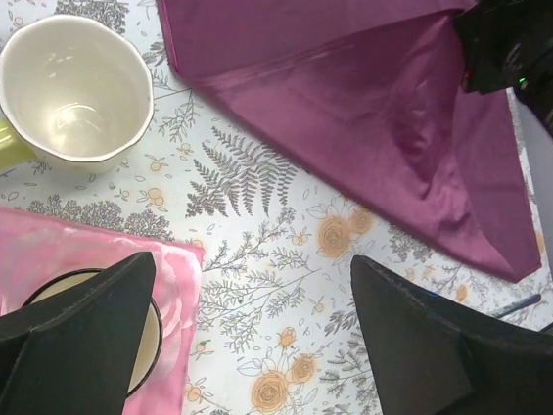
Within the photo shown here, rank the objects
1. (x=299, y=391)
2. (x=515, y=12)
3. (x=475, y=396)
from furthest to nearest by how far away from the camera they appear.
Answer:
(x=299, y=391)
(x=515, y=12)
(x=475, y=396)

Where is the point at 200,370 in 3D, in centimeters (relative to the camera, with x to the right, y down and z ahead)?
(-7.0, 14.9, 34.3)

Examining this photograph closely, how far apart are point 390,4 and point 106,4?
0.333 meters

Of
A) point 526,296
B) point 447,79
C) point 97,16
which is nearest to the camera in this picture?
point 97,16

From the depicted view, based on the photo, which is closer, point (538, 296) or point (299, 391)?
point (299, 391)

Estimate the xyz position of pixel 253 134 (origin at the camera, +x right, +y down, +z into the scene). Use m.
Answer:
(-0.023, -0.073, 0.385)

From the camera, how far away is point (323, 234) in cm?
41.5

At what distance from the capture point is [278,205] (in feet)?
1.286

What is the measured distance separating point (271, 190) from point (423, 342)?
30.8 centimetres

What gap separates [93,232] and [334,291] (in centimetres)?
25.0

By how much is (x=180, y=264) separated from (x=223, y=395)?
0.441 ft

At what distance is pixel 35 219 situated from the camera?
0.275 metres

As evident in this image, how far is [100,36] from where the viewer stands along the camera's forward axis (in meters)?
0.225

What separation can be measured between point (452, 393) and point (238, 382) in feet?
1.053

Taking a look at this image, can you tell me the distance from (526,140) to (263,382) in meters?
0.523

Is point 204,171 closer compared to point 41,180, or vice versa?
point 41,180

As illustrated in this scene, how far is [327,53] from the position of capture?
0.430 metres

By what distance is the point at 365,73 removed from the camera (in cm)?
45.3

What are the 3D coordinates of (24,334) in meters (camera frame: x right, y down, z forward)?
(-0.047, 0.024, 0.069)

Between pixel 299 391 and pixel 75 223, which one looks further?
pixel 299 391

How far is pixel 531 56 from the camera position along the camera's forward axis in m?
0.265

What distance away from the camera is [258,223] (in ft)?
1.248

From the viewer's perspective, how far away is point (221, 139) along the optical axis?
0.368 meters
